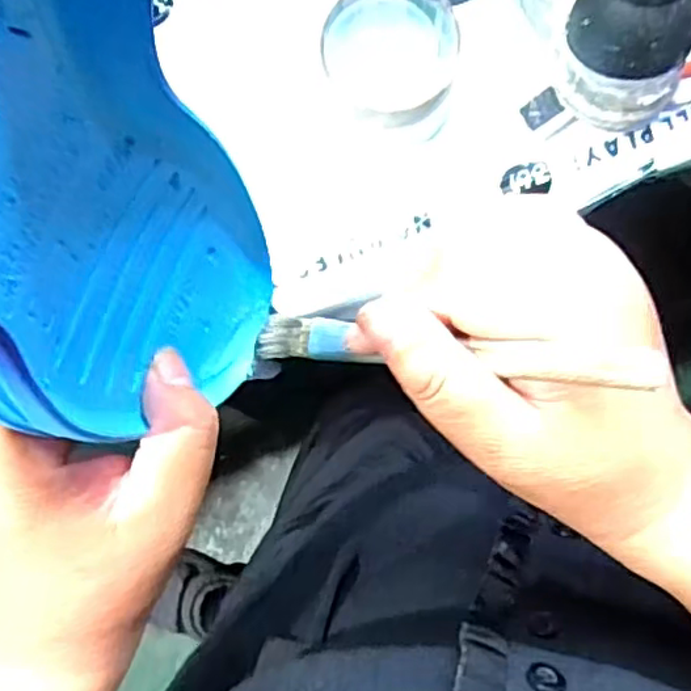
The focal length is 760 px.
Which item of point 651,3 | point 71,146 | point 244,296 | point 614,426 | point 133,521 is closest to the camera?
point 71,146

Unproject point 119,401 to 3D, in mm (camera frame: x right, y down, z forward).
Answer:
(-69, 17, 235)

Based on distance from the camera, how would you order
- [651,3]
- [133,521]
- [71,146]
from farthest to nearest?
[651,3], [133,521], [71,146]

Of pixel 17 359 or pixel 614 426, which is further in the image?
pixel 614 426

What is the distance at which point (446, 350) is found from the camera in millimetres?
215

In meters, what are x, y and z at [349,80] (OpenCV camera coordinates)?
(0.003, -0.171, 0.496)

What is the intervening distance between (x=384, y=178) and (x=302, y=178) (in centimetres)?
5.2

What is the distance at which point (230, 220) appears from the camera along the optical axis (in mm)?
263

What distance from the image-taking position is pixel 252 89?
497 millimetres

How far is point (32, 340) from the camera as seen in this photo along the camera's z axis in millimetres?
183

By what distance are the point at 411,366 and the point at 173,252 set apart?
3.40 inches

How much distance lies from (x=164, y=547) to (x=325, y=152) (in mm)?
312

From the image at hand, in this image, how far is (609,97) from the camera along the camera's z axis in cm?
45.1

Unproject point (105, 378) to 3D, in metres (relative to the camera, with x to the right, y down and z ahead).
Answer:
(-0.070, 0.010, 0.225)

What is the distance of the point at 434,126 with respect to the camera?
1.617ft

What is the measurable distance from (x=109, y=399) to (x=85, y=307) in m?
0.03

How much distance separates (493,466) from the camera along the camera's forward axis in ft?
0.74

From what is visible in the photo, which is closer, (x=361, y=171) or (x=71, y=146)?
(x=71, y=146)

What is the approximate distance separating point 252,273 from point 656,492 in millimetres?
159

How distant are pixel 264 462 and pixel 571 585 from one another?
2.912 feet

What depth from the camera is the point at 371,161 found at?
49.1 centimetres

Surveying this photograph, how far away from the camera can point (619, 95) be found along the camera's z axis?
0.45 metres

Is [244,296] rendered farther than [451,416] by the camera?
Yes
